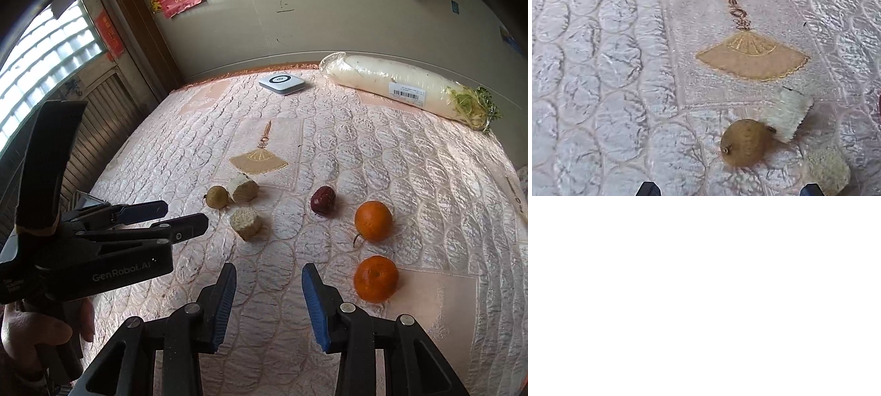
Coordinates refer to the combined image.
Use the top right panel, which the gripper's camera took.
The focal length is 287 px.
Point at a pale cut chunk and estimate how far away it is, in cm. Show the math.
Position in the image: (793, 116)
Endpoints: (773, 129), (796, 91)
Size in the image = √((796 - 773)² + (129 - 91)²) = 44 px
True size ≈ 2.4 cm
Distance from the camera = focal length × true size / size in the image = 287 × 2.4 / 44 = 15.7 cm
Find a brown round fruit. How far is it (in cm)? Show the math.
Position in the image: (744, 143)
Endpoints: (726, 163), (765, 123)
Size in the image = √((765 - 726)² + (163 - 123)²) = 56 px
True size ≈ 2.9 cm
Distance from the camera = focal length × true size / size in the image = 287 × 2.9 / 56 = 14.9 cm
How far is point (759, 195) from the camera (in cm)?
14.8
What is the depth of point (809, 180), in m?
0.140
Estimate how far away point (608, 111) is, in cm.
15.8
